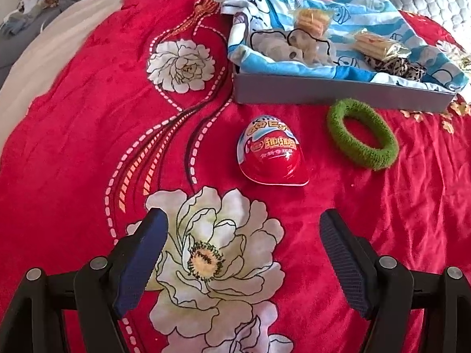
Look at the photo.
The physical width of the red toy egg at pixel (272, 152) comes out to 53mm.
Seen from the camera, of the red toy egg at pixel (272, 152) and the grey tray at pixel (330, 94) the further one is the grey tray.
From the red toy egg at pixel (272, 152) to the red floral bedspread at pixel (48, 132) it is 226mm.
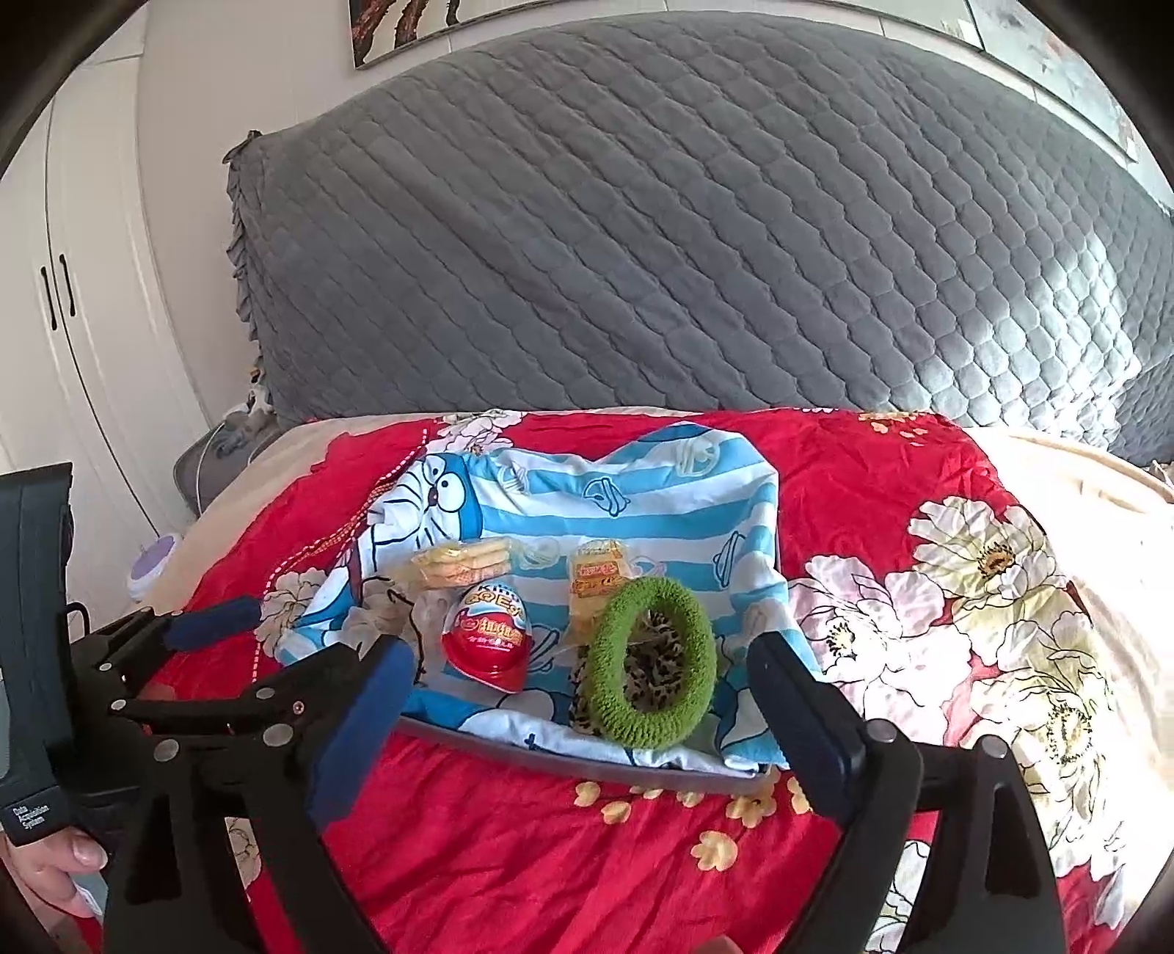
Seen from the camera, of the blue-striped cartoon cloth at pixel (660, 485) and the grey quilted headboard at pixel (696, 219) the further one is the grey quilted headboard.
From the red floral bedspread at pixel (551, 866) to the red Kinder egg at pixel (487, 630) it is 134mm.
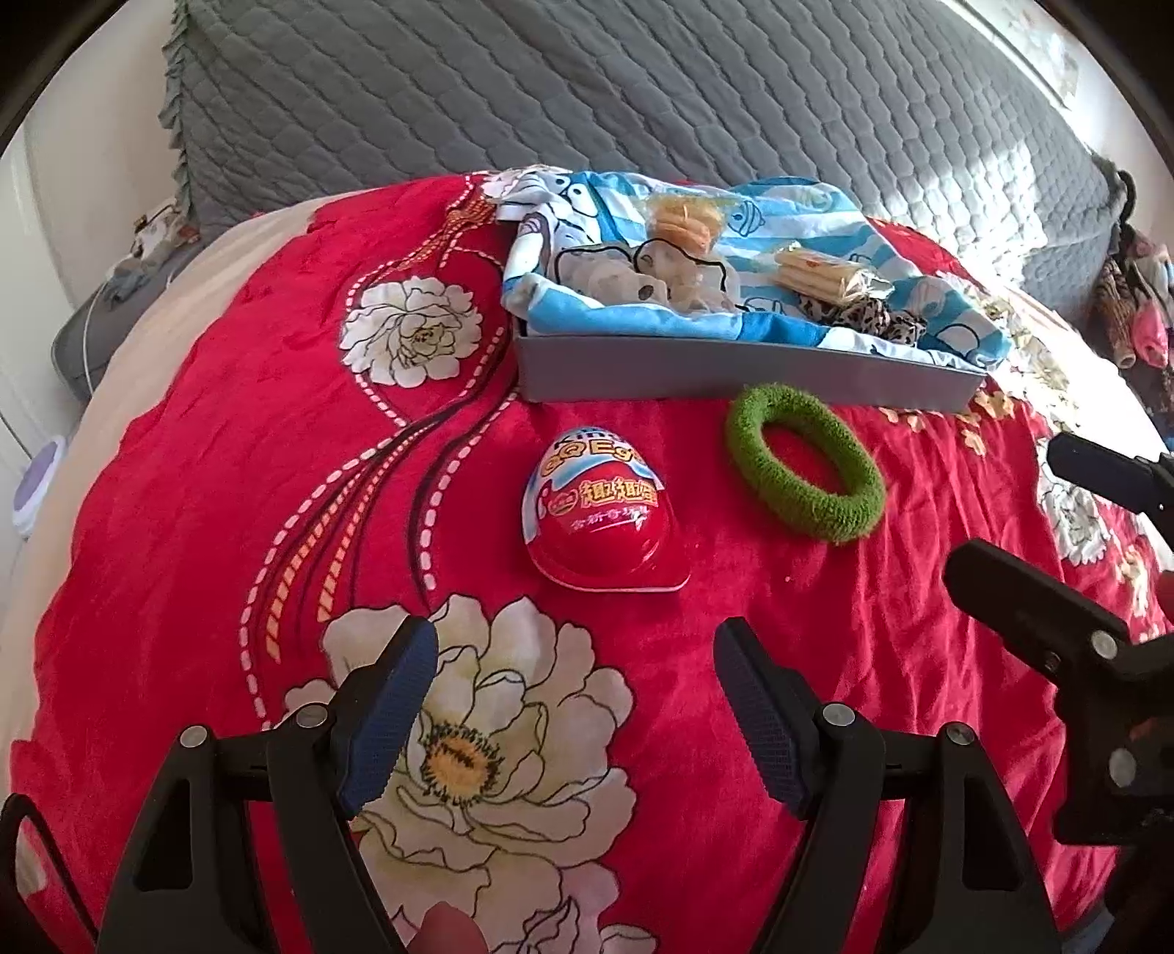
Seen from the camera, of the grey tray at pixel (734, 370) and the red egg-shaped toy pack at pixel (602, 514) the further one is the grey tray.
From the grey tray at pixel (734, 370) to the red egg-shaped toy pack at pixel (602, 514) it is 113mm.
